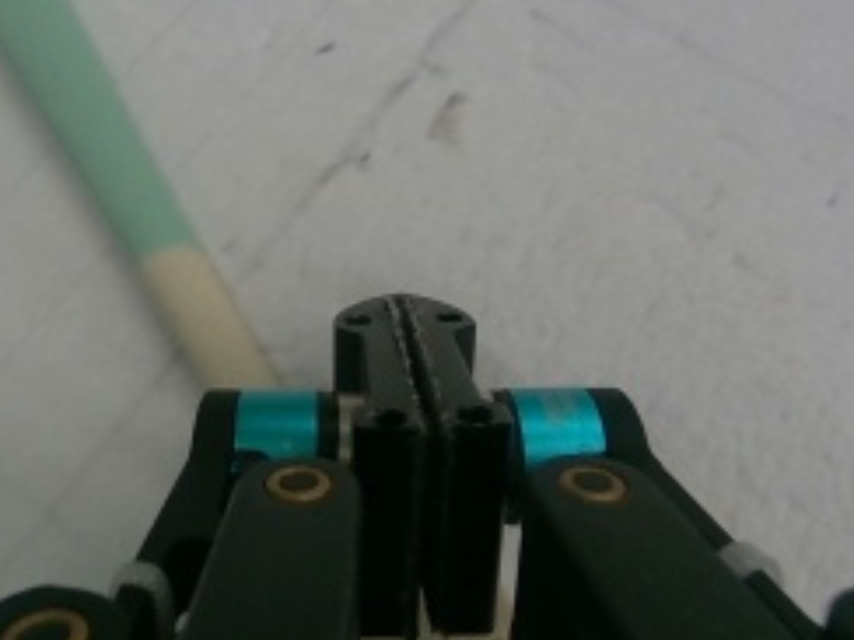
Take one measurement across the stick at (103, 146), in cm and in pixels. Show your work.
True span ≈ 1.2 cm
Edge pixels: (71, 166), (134, 128)
Span in pixels = √((134 - 71)² + (166 - 128)²) = 74 px
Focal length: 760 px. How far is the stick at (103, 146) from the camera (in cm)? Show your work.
Depth = focal length · true span / span in pixels = 760 · 1.2 / 74 = 12.3 cm
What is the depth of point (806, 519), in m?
0.110
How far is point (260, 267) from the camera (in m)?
0.120
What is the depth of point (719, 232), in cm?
12.5
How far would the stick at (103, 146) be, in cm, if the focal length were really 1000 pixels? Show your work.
Depth = focal length · true span / span in pixels = 1000 · 1.2 / 74 = 16.2 cm
